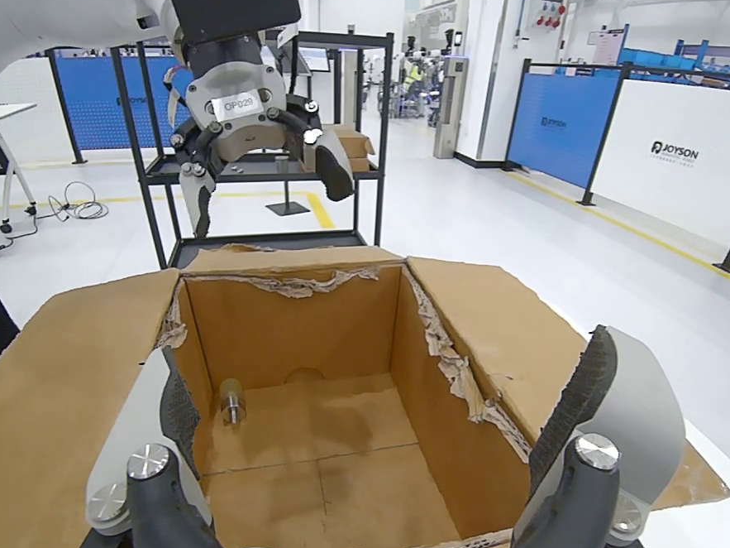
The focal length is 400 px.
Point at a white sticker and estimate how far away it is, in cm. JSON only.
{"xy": [238, 105], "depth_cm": 29.5}
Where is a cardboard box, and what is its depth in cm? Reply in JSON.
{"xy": [403, 387], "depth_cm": 45.7}
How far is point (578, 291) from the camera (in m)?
2.086
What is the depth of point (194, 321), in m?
0.401
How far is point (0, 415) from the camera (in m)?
0.239
